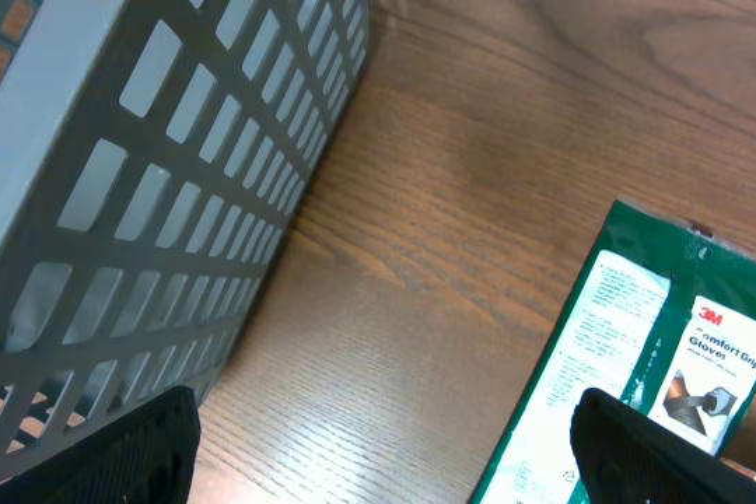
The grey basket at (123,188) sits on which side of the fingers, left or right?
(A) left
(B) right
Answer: (A)
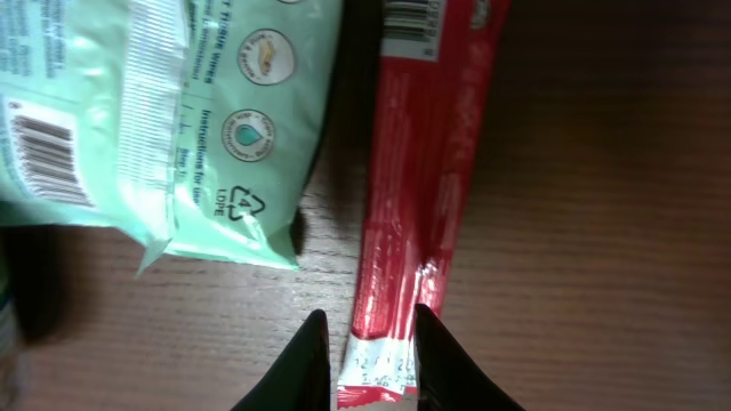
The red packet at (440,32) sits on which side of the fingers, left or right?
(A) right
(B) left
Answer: (A)
